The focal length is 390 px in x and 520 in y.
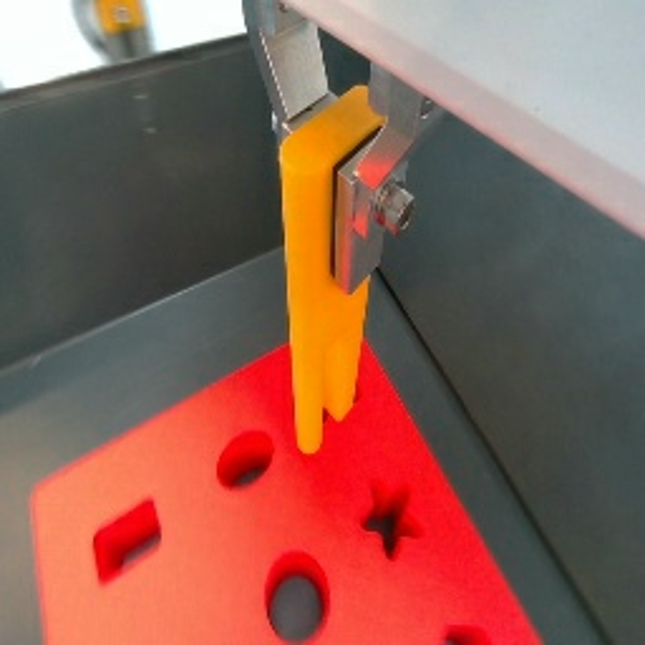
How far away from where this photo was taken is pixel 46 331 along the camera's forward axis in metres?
0.330

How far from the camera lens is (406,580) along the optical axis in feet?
0.738

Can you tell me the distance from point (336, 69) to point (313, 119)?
25.4 centimetres

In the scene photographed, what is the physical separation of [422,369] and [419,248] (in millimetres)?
86

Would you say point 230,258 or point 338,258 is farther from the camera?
point 230,258

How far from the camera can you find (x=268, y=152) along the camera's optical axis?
0.359 m

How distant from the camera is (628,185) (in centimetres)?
6.0

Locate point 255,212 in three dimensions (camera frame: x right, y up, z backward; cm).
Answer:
(-5.7, 7.9, -38.0)

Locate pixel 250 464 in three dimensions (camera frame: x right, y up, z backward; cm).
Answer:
(-4.7, -7.7, -28.3)

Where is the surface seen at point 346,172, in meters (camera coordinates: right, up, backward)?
(0.009, 0.034, -0.119)

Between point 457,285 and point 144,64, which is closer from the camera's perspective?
point 144,64

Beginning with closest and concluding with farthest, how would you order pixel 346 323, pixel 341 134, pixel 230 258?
1. pixel 341 134
2. pixel 346 323
3. pixel 230 258

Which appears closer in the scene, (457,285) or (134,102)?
(134,102)

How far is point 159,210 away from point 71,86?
9.0cm

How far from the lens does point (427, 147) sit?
0.374 m

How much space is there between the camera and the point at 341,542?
0.762 feet

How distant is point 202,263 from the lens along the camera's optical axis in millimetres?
376

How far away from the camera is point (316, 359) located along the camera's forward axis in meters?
0.179

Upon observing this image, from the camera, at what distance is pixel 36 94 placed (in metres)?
0.265

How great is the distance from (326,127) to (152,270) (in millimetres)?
273

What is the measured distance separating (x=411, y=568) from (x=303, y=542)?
64mm

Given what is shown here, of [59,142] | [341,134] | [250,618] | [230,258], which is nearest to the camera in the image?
[341,134]

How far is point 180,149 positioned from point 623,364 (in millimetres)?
350
